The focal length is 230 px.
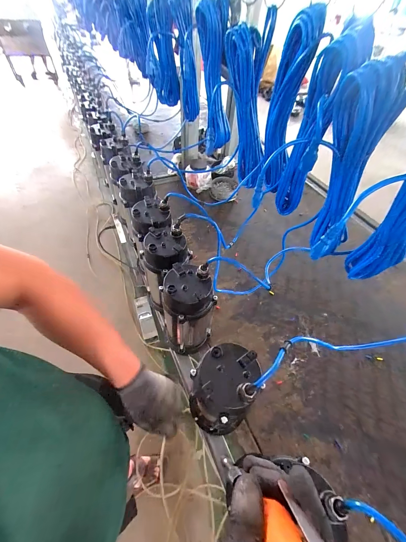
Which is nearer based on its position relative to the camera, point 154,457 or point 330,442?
point 330,442

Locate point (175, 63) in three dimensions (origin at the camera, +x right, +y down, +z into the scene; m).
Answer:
(-0.114, -0.851, 0.937)

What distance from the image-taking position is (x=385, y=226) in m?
0.392

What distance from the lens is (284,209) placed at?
0.637 m

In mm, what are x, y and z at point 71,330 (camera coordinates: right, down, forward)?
(-219, 99, 380)

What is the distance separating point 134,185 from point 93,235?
1549mm

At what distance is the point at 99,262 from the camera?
2025 mm

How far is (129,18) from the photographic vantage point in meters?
1.151

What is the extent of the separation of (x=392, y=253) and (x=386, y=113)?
22.9 centimetres

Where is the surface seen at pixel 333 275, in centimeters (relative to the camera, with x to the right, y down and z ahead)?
(48.7, 1.7, 85.4)

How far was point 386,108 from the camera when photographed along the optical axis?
0.335 m

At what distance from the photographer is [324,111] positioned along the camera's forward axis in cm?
39.8

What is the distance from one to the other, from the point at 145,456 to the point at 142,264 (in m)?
0.982

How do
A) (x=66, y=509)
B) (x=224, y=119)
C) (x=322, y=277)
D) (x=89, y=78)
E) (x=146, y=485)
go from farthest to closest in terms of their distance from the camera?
(x=89, y=78) → (x=146, y=485) → (x=322, y=277) → (x=224, y=119) → (x=66, y=509)

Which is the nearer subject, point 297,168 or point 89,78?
point 297,168

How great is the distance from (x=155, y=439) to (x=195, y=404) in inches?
31.97

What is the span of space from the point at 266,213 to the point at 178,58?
73.8cm

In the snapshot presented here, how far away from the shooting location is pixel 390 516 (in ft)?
1.610

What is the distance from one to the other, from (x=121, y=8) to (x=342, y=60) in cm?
151.4

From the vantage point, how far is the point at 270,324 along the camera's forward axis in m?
0.749

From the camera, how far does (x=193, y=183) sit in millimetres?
1156

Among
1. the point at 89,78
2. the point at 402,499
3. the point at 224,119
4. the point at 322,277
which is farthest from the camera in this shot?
the point at 89,78

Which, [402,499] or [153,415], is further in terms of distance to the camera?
[402,499]
